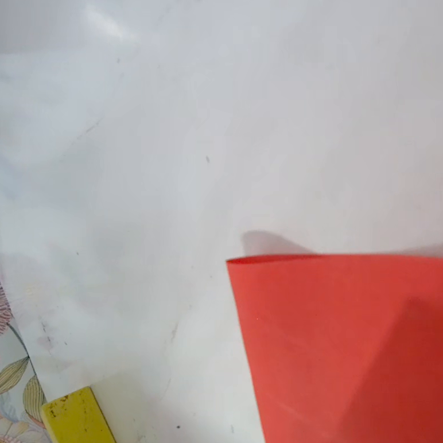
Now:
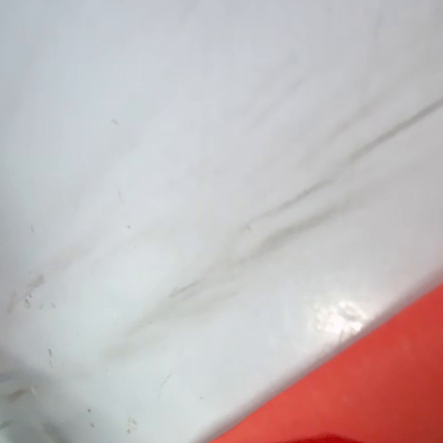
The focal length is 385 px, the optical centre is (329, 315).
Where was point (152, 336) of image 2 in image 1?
out of view
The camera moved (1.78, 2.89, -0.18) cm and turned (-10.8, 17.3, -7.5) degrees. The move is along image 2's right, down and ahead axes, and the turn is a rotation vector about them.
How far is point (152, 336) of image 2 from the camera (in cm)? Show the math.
In image 1: out of view, so can't triangulate
Depth by eye ~ 10.7 cm
